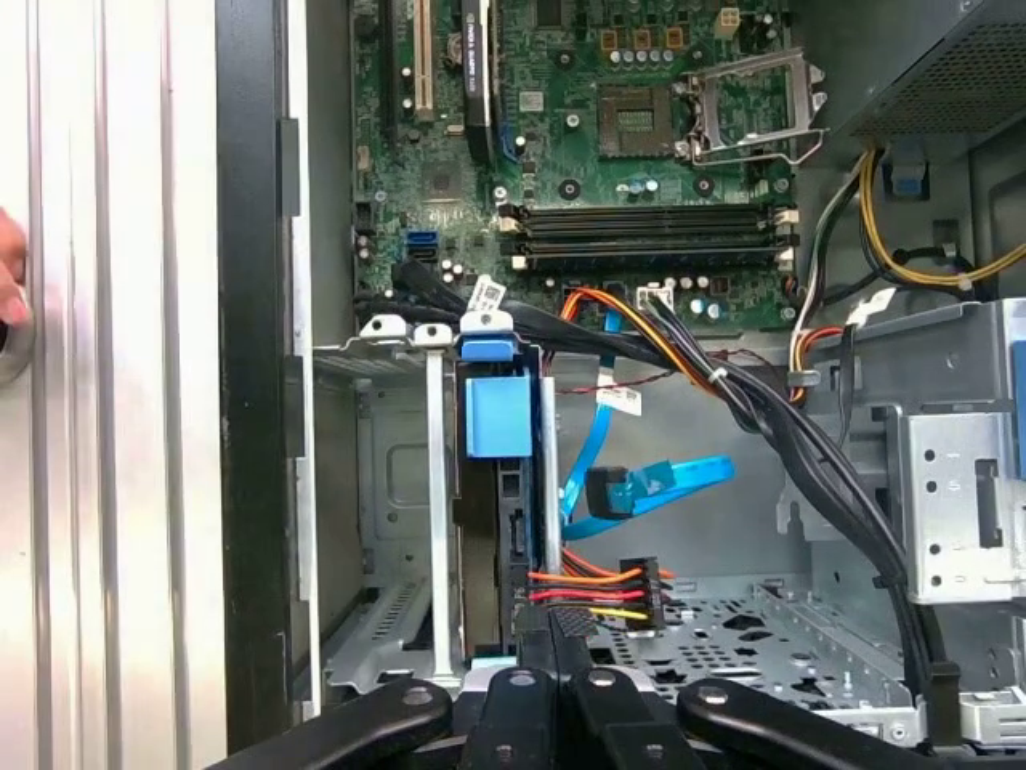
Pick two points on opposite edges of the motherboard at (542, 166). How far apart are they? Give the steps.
Real size ≈ 24.1 cm
Opposite edges: (355, 166), (791, 166)
Size in pixels = 791 − 355 = 436 px
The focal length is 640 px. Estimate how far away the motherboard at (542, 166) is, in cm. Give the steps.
Distance from the camera = focal length × real size ÷ size in pixels = 640 × 24.1 ÷ 436 = 35.4 cm
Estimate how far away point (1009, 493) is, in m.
0.202
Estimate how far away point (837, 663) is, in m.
0.253
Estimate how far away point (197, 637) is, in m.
0.363
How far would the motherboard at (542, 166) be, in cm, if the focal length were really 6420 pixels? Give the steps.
Distance from the camera = focal length × real size ÷ size in pixels = 6420 × 24.1 ÷ 436 = 354.9 cm
